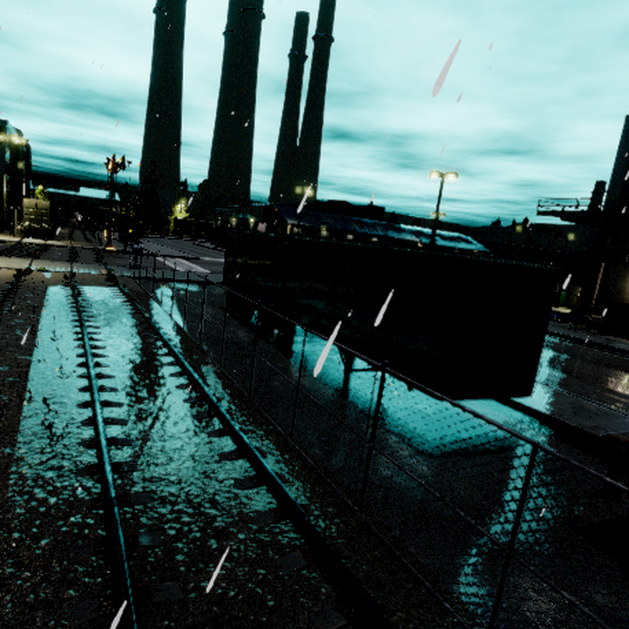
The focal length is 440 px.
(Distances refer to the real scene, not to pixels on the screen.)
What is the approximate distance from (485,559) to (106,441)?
5.39 m

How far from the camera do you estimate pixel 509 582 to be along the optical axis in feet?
17.9

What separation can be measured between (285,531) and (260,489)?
0.90 m

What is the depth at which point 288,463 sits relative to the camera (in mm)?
6897

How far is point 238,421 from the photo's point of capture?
8.01m

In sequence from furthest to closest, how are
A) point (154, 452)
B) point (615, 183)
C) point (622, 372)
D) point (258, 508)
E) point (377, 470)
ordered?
point (615, 183), point (622, 372), point (377, 470), point (154, 452), point (258, 508)

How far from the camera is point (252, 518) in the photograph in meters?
5.37

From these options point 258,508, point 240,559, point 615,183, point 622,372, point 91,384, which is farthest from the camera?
point 615,183

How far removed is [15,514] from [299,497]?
11.3ft

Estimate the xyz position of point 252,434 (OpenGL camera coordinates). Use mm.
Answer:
(-1110, -2088, -7588)

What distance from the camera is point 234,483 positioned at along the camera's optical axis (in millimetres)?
6037

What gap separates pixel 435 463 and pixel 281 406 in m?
3.55

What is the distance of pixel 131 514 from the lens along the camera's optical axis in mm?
5043

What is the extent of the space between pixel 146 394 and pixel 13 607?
510 cm

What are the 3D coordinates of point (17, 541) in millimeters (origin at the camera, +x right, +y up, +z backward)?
(-3200, -2438, -4433)

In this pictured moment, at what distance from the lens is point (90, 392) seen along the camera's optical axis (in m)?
8.11

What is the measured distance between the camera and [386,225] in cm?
7533

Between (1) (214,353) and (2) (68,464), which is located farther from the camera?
(1) (214,353)

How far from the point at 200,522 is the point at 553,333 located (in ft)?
84.1

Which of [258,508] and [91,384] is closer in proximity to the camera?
[258,508]

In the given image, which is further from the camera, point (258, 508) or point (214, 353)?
point (214, 353)

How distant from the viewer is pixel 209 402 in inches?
333

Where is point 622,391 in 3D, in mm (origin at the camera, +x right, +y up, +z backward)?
(10233, -2592, -15732)
